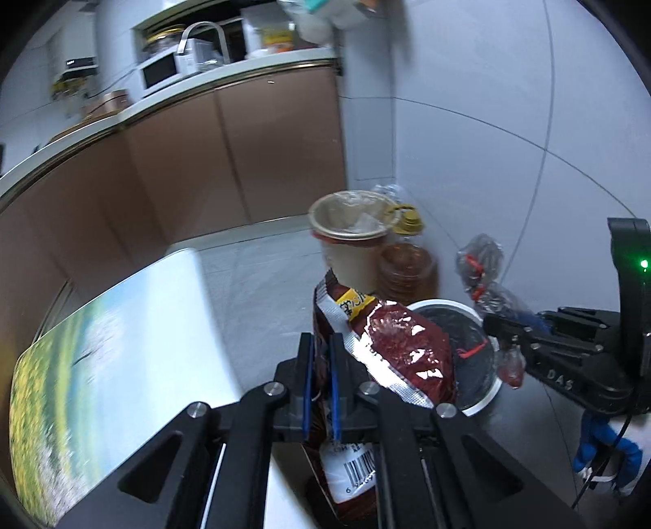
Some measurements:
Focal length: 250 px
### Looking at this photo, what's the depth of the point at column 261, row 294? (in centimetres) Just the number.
90

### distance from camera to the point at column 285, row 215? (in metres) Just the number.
1.10

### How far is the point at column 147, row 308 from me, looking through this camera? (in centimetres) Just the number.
27

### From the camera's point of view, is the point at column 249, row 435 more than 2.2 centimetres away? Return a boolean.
true

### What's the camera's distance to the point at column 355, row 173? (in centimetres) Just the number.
84

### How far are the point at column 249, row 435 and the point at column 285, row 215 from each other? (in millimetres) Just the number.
1095

